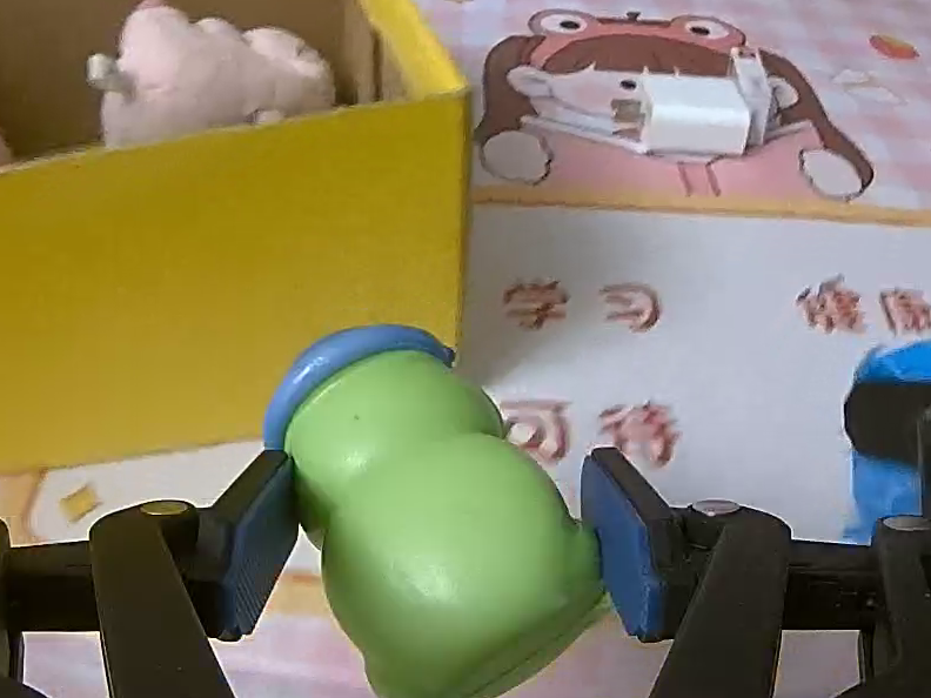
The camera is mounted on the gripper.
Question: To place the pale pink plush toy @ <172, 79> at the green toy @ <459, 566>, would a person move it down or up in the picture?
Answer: Down

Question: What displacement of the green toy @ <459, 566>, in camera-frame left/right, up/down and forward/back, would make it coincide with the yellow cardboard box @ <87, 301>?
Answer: Left: 10.3 cm, up: 3.4 cm and forward: 10.7 cm

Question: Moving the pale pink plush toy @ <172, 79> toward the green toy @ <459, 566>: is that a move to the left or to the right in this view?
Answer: Right

